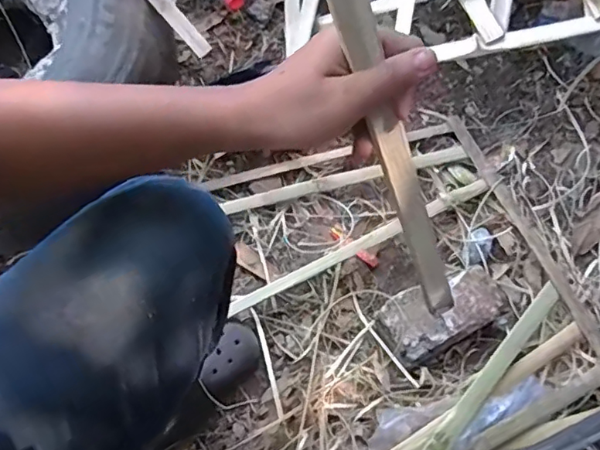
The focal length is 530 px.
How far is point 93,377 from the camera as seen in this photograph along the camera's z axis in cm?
36.8

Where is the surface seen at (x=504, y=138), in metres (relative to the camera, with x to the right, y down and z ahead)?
(0.347, -0.148, 0.898)

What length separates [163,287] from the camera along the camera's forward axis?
358mm

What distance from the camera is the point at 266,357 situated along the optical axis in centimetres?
78.0

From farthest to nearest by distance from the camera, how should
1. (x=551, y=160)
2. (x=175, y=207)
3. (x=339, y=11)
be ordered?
(x=551, y=160) → (x=175, y=207) → (x=339, y=11)

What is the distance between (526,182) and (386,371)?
389mm

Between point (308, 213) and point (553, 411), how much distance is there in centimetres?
44.4

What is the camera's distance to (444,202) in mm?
817

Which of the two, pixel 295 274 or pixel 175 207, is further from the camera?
pixel 295 274

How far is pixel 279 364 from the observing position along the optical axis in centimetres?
77.8

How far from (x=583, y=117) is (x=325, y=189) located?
47.0cm

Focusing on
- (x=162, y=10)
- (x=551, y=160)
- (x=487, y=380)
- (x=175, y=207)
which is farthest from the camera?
(x=551, y=160)

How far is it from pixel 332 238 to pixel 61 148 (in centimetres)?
55.0

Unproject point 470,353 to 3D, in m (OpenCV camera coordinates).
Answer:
(0.244, 0.184, 0.757)

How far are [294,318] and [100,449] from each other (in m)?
0.43

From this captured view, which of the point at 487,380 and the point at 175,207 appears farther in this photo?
the point at 487,380

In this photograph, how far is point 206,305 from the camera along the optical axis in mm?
383

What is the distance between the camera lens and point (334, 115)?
12.04 inches

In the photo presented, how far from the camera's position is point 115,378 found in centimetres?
36.9

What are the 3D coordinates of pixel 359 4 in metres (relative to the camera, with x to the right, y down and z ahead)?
(0.033, -0.121, 0.291)

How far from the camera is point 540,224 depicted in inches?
32.47

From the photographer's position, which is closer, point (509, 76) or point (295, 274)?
point (295, 274)

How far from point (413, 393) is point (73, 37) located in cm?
68.6
